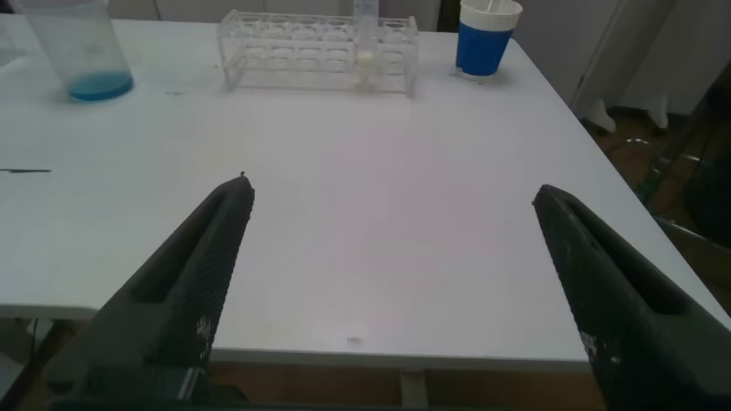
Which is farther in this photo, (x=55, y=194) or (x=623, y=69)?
(x=623, y=69)

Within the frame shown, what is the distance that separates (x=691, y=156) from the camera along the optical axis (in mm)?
1415

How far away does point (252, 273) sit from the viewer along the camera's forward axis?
0.894 ft

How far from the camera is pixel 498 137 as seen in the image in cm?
41.2

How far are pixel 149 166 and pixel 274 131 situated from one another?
0.128 meters

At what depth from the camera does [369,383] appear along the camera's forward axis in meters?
0.247

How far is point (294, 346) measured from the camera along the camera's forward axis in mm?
234

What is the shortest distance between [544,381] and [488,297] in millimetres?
64

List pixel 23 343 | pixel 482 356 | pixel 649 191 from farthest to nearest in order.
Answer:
pixel 649 191, pixel 23 343, pixel 482 356

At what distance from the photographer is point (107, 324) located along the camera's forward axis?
0.068 metres

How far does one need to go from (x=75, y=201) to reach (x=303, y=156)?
0.203 metres

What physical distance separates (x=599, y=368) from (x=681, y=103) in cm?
226.1

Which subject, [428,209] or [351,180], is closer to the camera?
[428,209]

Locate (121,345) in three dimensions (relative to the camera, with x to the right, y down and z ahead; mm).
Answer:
(-42, 24, 64)

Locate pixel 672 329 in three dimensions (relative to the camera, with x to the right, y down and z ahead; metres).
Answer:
(0.061, 0.024, 0.072)

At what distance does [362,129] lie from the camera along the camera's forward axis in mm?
414

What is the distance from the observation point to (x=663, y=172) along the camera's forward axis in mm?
1020

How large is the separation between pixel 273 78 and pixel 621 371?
48.0 centimetres

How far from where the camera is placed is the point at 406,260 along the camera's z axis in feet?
0.936

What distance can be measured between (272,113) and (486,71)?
11.57 inches

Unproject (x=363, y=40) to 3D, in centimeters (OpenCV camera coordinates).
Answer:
(0.1, -20.3, 44.5)

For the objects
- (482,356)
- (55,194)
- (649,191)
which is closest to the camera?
(482,356)
